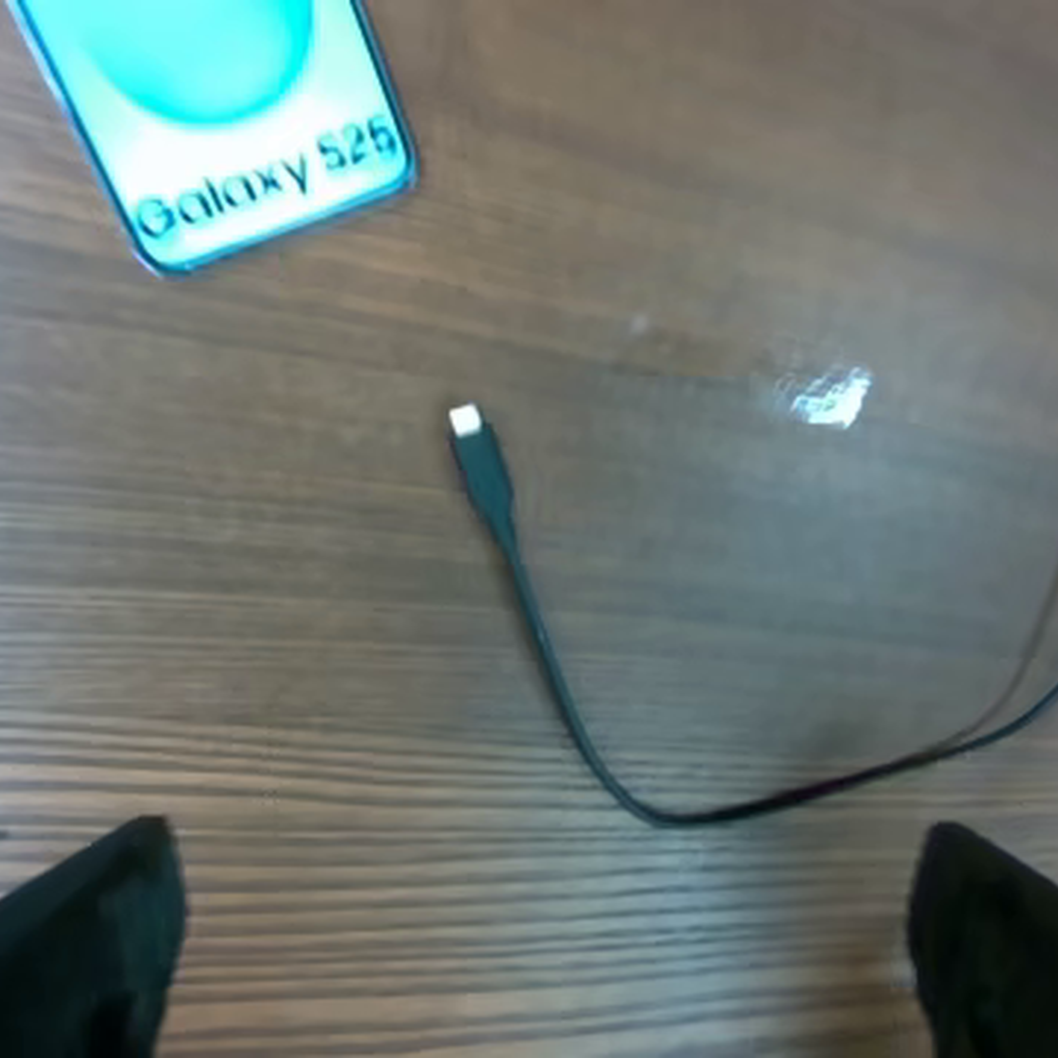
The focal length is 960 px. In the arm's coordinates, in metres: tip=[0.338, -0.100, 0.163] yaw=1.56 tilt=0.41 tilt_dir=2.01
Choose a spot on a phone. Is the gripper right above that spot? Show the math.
Phone: at (224, 92)
Where the gripper would land: (317, 481)
Error right in the image ≈ -0.016 m
Error up in the image ≈ 0.094 m
Image right, in the arm's axes = (cos(yaw), sin(yaw)) = (cos(1.56), sin(1.56)) = (0.011, 1.000)
Image up, in the arm's axes = (-sin(yaw), cos(yaw)) = (-1.000, 0.011)
Move = error right × image right + error up × image up = -0.016 × (0.011, 1.000) + 0.094 × (-1.000, 0.011) = (-0.094, -0.015) m
Goal = tip + move = (0.338, -0.100) + (-0.094, -0.015) = (0.244, -0.115) m
Distance to move = √((-0.094)² + (-0.015)²) = 0.095 m
Lined up (within 0.02 m)? 0.095 ≥ 0.02, so no
